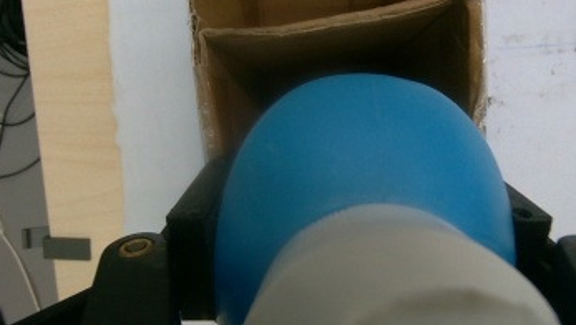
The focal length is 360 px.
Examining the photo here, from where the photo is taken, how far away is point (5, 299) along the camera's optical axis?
1016 mm

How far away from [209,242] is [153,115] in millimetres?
234

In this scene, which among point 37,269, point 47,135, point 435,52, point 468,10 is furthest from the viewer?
point 37,269

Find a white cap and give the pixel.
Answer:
(394,286)

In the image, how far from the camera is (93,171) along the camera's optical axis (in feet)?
1.06

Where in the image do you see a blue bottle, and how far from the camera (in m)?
(361, 161), 0.082 m

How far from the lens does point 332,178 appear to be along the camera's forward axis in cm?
8.0

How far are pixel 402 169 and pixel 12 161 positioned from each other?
3.777 ft

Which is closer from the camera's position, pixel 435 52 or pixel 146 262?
pixel 146 262

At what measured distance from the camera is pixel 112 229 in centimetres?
32.9

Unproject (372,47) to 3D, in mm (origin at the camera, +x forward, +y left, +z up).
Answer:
(174, -42, 57)

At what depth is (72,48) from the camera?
310 millimetres

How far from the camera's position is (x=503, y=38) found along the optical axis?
268 mm

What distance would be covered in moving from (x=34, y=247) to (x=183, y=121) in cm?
20.8

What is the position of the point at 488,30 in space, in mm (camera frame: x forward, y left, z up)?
(269, -157, 103)

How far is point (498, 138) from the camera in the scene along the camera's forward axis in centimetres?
27.7

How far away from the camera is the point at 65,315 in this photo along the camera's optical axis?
0.08 meters

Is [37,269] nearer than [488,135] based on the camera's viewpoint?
No

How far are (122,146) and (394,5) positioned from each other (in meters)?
0.26
